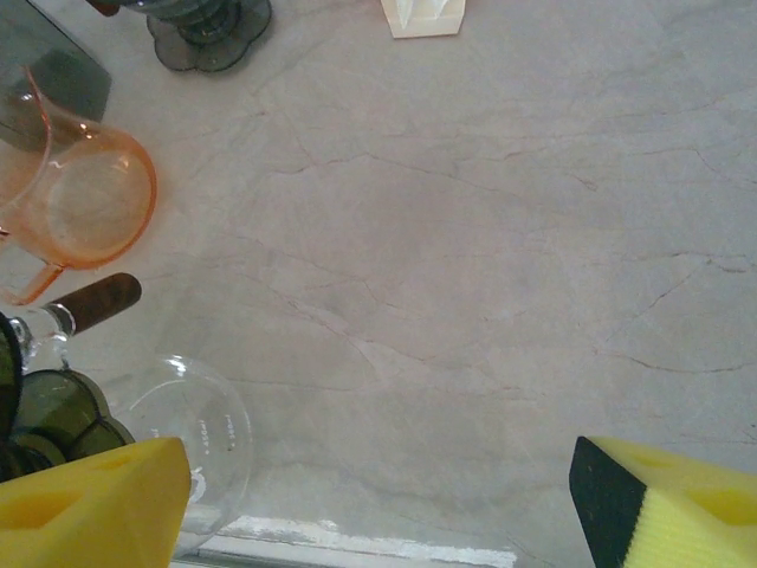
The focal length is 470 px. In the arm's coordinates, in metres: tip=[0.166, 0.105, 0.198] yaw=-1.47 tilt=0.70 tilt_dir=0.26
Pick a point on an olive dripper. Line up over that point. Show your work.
Olive dripper: pixel (41, 414)
Going straight down, the gripper lands at: (421, 417)
Gap right in the picture ≈ -0.145 m
Gap up in the picture ≈ 0.007 m
Picture right, in the arm's axes = (cos(yaw), sin(yaw)) = (cos(-1.47), sin(-1.47)) = (0.101, -0.995)
Picture up, in the arm's axes = (-sin(yaw), cos(yaw)) = (0.995, 0.101)
Move = gap right · picture right + gap up · picture up = -0.145 · (0.101, -0.995) + 0.007 · (0.995, 0.101) = (-0.008, 0.145) m
New position = tip + move = (0.166, 0.105) + (-0.008, 0.145) = (0.158, 0.250) m
Distance to move = √((-0.008)² + 0.145²) = 0.145 m
Lined up before the move (within 0.02 m)? 0.145 ≥ 0.02, so no
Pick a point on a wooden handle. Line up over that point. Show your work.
Wooden handle: pixel (101, 297)
Going straight down, the gripper lands at: (421, 417)
Gap right in the picture ≈ -0.169 m
Gap up in the picture ≈ 0.066 m
Picture right, in the arm's axes = (cos(yaw), sin(yaw)) = (cos(-1.47), sin(-1.47)) = (0.101, -0.995)
Picture up, in the arm's axes = (-sin(yaw), cos(yaw)) = (0.995, 0.101)
Move = gap right · picture right + gap up · picture up = -0.169 · (0.101, -0.995) + 0.066 · (0.995, 0.101) = (0.049, 0.175) m
New position = tip + move = (0.166, 0.105) + (0.049, 0.175) = (0.215, 0.280) m
Distance to move = √(0.049² + 0.175²) = 0.182 m
Lined up before the move (within 0.02 m)? 0.182 ≥ 0.02, so no
